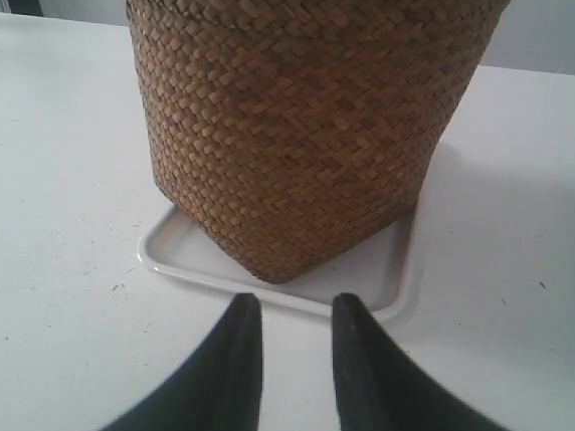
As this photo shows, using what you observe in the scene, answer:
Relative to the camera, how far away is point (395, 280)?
34.2 cm

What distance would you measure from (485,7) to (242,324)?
19.7cm

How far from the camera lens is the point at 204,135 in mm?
270

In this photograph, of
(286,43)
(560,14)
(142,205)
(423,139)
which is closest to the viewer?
(286,43)

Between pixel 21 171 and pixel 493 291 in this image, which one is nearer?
pixel 493 291

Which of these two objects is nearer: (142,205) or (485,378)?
(485,378)

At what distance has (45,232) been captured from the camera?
0.401 meters

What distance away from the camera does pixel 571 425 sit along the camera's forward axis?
25.1 centimetres

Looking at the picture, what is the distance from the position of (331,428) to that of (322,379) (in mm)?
29

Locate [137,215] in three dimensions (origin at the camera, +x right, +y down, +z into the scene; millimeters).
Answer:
(-125, 0, 416)

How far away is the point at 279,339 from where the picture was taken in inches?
11.95

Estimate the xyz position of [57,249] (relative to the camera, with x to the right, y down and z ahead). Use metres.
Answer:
(-0.175, 0.026, 0.383)

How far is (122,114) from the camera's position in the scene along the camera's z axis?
1.902ft

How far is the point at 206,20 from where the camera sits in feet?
0.688

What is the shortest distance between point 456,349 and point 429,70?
0.161 m

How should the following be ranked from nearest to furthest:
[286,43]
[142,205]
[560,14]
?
[286,43] < [142,205] < [560,14]

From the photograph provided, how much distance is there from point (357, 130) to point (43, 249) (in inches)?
10.46

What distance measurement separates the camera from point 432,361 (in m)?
0.287

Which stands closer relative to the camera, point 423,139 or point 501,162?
point 423,139

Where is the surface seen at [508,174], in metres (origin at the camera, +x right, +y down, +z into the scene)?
(0.199, -0.037, 0.448)

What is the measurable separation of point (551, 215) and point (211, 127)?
28.8cm

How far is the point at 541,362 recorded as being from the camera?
0.283 meters

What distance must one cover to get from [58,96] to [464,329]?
21.80 inches
